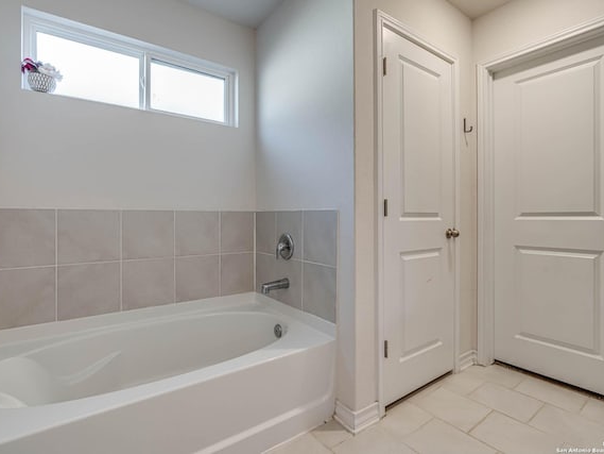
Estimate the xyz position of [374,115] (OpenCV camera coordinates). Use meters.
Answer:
(0.36, -0.56, 1.51)

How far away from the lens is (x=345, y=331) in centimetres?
151

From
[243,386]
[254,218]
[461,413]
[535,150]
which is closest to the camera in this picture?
[243,386]

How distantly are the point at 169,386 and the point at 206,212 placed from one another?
1.21 metres

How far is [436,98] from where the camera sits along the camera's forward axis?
182 centimetres

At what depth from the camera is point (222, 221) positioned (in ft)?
7.12

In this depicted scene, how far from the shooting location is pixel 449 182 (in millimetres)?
1903

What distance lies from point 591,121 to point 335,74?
1400 millimetres

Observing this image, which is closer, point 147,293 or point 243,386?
point 243,386

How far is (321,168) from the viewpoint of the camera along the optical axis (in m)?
1.66

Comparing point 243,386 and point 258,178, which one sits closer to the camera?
point 243,386

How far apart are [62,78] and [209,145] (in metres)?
0.83

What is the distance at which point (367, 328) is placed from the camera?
1.51 metres

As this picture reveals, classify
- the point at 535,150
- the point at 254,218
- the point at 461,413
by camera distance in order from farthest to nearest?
1. the point at 254,218
2. the point at 535,150
3. the point at 461,413

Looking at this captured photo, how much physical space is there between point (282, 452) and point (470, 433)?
860mm

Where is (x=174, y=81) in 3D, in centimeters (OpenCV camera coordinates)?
(-87, -100, 212)

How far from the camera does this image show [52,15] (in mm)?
1655

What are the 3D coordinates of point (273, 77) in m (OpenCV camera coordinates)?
(-0.19, -1.02, 2.08)

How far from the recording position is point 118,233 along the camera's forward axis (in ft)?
5.95

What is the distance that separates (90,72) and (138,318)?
1.49 m

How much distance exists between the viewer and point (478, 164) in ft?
6.72

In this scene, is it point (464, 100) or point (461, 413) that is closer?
point (461, 413)

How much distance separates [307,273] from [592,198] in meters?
1.60
